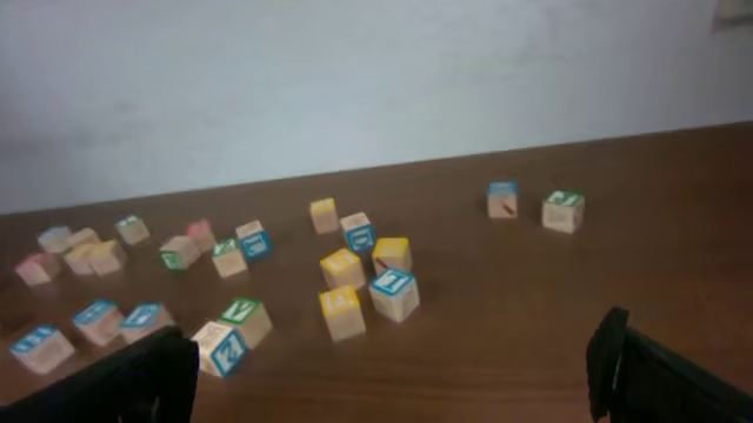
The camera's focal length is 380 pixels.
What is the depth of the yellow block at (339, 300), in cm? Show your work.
Real size: about 3.0 cm
Edge pixels: (322, 306), (355, 295)
Size in pixels = sqrt((355 - 322)^2 + (306 - 295)^2) = 35 px
Depth = focal length * real size / size in pixels = 380 * 3.0 / 35 = 32.6 cm
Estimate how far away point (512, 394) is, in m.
0.257
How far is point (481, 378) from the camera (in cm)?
27.1
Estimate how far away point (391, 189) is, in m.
0.563
